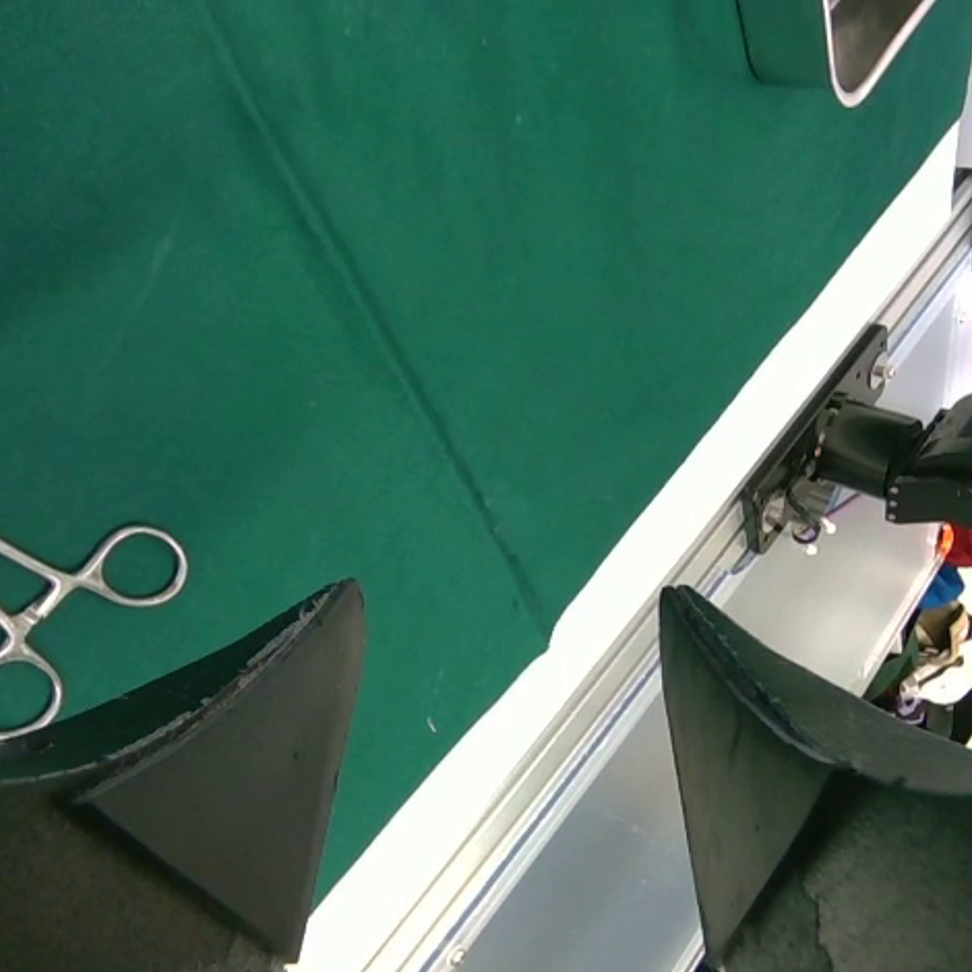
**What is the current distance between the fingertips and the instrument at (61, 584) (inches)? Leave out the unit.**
5.6

